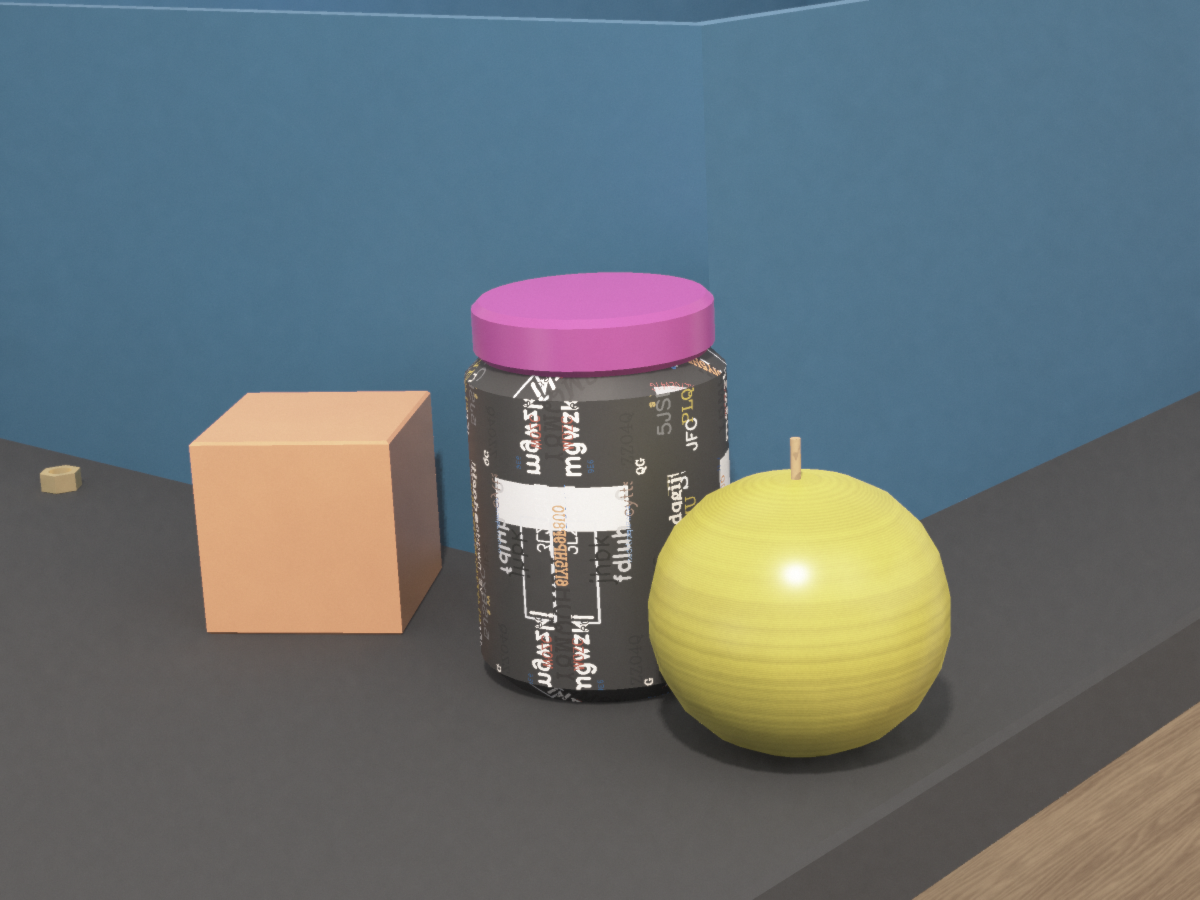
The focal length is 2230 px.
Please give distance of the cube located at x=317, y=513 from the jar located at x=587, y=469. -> approximately 0.107 m
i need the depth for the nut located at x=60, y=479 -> approximately 0.802 m
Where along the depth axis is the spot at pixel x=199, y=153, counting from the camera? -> approximately 0.761 m
